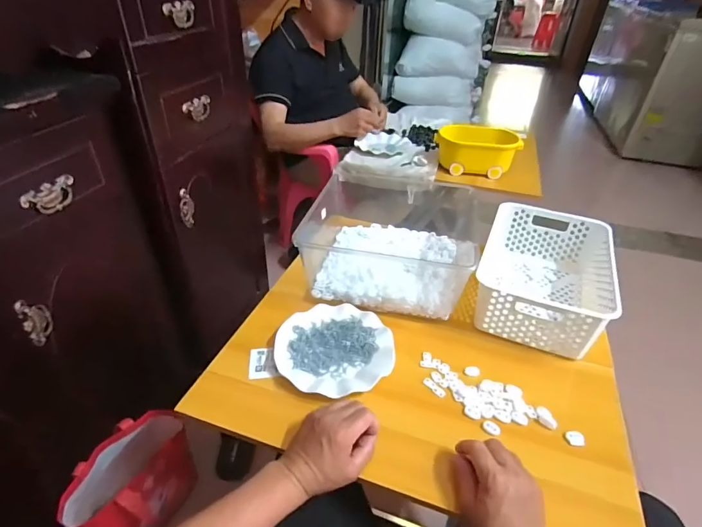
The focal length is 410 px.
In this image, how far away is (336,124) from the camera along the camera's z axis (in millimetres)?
1332

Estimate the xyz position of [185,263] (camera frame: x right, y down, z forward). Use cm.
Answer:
(-37.9, 0.1, 94.1)

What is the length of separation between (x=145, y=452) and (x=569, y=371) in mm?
828

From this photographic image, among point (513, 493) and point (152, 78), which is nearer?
point (513, 493)

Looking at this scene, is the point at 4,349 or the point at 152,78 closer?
the point at 4,349

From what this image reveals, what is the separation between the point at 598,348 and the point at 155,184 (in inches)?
33.48

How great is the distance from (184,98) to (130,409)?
65.9 cm

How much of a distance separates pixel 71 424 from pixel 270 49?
121.8 cm

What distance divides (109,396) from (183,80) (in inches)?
25.63

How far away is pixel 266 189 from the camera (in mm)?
1790

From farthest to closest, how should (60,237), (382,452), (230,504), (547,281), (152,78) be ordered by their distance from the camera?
1. (547,281)
2. (152,78)
3. (60,237)
4. (382,452)
5. (230,504)

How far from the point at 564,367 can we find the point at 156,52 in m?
0.887

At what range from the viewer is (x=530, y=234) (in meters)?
0.860

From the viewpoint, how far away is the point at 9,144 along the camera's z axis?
556 mm

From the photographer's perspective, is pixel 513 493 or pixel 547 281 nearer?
pixel 513 493

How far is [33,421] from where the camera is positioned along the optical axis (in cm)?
69.8

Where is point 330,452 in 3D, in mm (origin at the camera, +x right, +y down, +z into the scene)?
(-24, 217, 473)

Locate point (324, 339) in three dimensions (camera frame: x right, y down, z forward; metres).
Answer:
(-0.044, 0.123, 0.670)

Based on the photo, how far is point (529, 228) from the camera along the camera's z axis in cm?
85.8

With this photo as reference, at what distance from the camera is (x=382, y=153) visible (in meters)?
1.324

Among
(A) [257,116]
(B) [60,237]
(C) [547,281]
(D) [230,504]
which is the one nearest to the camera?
(D) [230,504]

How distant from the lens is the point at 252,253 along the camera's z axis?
120.6cm

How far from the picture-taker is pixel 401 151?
1.343 metres
